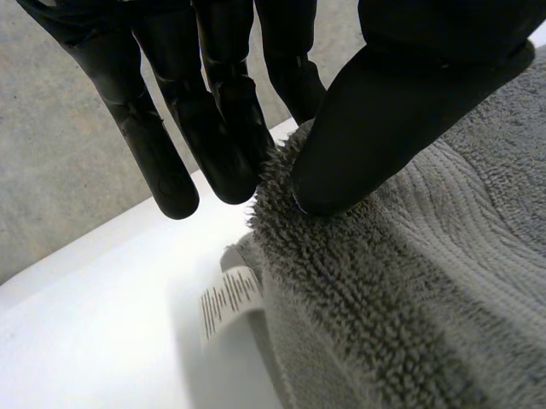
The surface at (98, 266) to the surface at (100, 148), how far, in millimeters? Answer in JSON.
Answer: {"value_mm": 227}
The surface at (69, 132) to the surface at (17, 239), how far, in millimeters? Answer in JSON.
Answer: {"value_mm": 214}
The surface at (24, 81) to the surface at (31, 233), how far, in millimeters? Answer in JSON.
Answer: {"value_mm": 258}
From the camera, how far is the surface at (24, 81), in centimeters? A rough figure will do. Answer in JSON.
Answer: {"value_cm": 53}
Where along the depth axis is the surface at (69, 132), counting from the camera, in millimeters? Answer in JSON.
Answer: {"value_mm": 571}
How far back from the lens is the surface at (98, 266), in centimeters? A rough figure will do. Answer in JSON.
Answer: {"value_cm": 48}
